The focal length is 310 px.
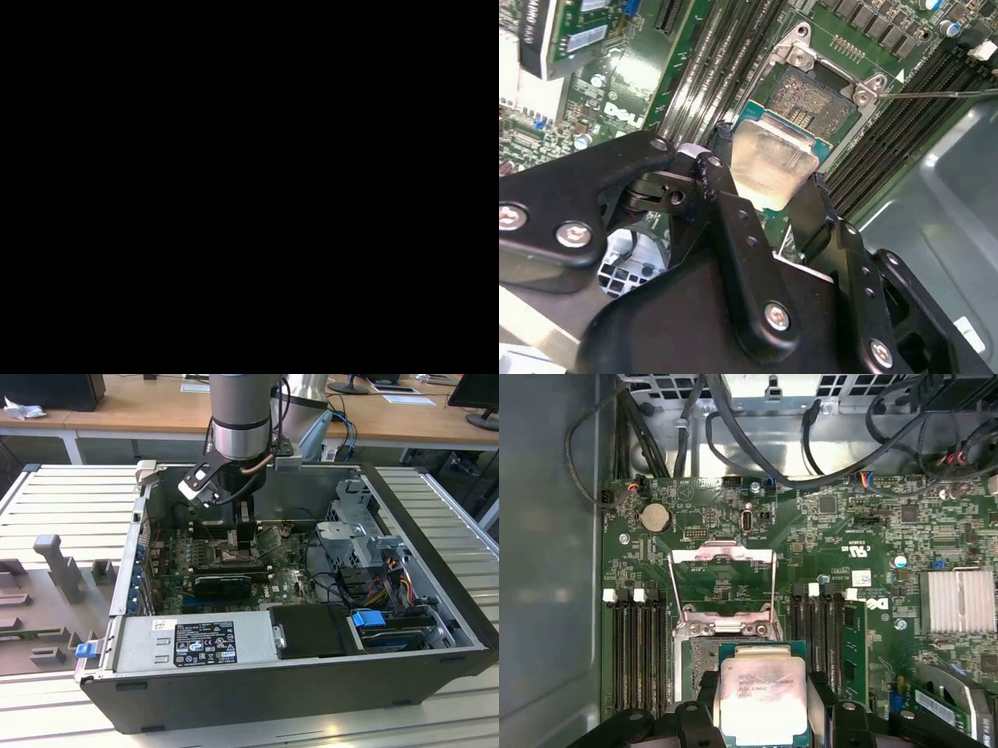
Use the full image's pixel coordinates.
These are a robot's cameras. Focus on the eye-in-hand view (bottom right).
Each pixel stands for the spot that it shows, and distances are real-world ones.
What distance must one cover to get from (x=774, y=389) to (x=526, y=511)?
13.3 cm

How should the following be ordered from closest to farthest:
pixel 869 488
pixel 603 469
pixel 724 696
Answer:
pixel 724 696
pixel 869 488
pixel 603 469

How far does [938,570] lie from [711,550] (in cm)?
16.0

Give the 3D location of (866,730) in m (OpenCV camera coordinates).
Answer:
(0.036, 0.050, 0.092)

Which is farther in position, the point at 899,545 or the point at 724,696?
the point at 899,545

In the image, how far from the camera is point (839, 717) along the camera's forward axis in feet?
0.33

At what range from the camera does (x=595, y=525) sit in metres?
0.22

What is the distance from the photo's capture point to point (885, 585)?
217 mm

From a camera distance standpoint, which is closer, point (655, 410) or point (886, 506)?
point (886, 506)

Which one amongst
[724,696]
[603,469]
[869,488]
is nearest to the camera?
[724,696]

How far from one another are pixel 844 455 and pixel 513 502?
213 millimetres

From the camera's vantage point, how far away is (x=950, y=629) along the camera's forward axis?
0.670ft

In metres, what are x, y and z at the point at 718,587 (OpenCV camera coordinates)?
(-0.020, 0.017, 0.219)

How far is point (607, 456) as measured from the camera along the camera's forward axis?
0.763ft

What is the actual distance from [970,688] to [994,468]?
0.16m

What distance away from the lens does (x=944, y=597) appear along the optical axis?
0.677ft

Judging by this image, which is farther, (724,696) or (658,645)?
(658,645)

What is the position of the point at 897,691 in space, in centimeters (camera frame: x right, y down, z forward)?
(10.2, 8.6, 20.8)

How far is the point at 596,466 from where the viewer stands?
0.22m

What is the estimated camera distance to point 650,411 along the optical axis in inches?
9.52

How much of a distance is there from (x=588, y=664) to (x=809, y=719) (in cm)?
14.9

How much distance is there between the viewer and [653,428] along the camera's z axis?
244 mm

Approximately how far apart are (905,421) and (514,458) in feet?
0.85
